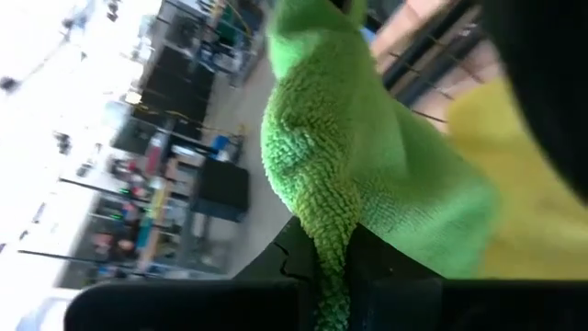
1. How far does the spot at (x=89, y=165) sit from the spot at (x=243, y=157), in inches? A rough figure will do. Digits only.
71
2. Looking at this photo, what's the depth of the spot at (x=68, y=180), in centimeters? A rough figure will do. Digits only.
334
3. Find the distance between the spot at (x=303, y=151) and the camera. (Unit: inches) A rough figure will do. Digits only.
4
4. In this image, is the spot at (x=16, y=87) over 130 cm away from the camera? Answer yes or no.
Yes.
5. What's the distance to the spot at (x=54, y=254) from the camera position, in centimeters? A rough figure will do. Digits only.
307
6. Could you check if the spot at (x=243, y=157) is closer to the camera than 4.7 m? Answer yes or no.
Yes.
